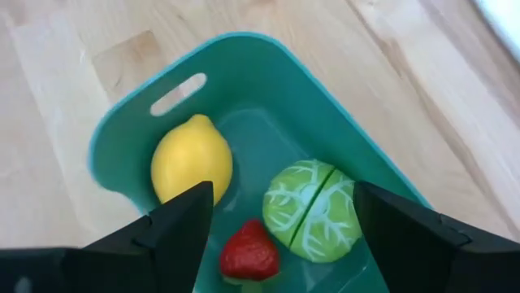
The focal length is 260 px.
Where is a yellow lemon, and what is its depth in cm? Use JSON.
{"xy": [192, 159], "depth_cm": 13.1}
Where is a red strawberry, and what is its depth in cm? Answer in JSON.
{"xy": [249, 257], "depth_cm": 12.9}
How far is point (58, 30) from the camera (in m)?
0.20
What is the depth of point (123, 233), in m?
0.06
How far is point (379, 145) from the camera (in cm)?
17.4
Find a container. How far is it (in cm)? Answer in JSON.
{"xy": [282, 122], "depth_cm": 16.9}
